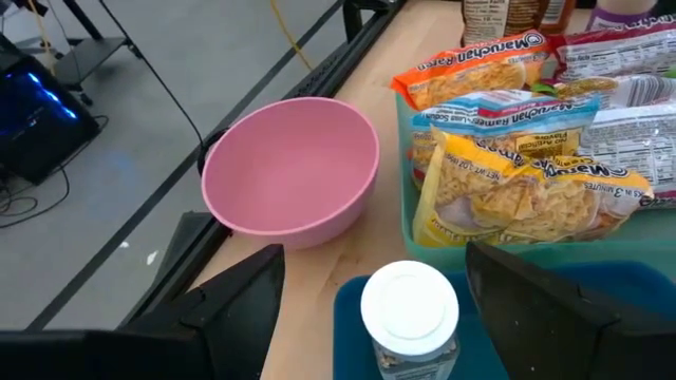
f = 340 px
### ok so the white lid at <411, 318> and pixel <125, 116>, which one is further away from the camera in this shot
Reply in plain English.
Depth comparison of the white lid at <411, 318> and pixel <125, 116>: the farther is pixel <125, 116>.

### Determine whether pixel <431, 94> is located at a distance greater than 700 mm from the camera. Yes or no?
no

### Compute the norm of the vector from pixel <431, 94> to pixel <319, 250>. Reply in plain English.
The actual distance between pixel <431, 94> and pixel <319, 250> is close to 16.5 cm.

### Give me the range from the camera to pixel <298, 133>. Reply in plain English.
Pixel <298, 133> sits 33.9 cm from the camera.

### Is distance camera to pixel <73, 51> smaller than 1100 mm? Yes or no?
no

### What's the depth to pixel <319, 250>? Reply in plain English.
Along the camera's viewing axis, pixel <319, 250> is 30.6 cm out.

